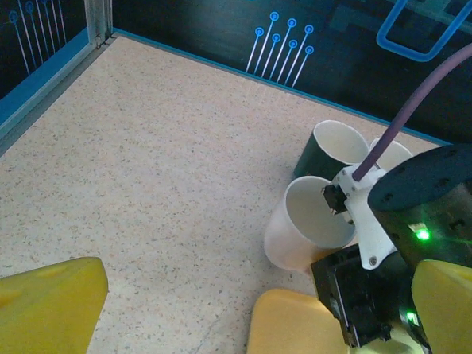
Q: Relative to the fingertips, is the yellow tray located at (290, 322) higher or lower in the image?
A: lower
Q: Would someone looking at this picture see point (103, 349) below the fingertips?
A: yes
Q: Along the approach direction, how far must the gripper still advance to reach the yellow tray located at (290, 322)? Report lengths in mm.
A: approx. 165 mm
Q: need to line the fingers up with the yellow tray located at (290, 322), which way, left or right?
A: right
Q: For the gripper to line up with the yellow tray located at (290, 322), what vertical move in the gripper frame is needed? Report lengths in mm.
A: down by 252 mm
